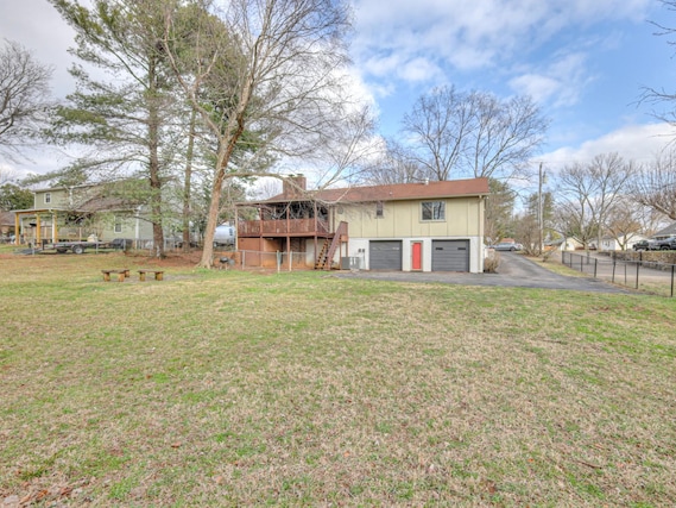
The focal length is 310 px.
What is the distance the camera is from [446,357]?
4470 millimetres

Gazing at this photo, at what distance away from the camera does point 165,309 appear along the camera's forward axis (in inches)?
281

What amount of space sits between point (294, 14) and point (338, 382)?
625 inches

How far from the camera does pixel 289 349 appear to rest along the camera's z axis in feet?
15.9

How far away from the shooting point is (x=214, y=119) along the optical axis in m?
18.0

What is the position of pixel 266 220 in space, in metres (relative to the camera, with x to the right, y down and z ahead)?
(-4.57, -2.17, 20.53)

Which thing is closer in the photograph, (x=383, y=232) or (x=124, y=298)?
(x=124, y=298)

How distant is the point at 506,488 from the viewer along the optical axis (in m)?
2.12

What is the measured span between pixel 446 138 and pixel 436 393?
104 ft

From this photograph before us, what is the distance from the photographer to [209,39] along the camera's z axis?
14426 mm

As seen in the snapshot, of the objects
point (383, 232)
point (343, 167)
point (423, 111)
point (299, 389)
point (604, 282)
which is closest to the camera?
point (299, 389)

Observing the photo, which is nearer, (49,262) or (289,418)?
(289,418)

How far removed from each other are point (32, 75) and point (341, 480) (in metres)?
37.4

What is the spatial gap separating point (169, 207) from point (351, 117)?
10658 mm

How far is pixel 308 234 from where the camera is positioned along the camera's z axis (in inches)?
755

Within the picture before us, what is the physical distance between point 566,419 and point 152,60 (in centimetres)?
2188

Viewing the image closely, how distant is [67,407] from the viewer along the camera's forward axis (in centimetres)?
326

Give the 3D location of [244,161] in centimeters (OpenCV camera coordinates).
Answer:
(-586, -585, 2000)

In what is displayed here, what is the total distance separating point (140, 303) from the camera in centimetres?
760

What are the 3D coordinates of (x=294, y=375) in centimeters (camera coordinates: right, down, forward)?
(-54, 152, 395)

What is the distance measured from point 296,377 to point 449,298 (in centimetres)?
605

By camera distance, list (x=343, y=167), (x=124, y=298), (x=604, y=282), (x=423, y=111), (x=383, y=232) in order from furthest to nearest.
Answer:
(x=423, y=111), (x=383, y=232), (x=343, y=167), (x=604, y=282), (x=124, y=298)

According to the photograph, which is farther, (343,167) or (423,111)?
(423,111)
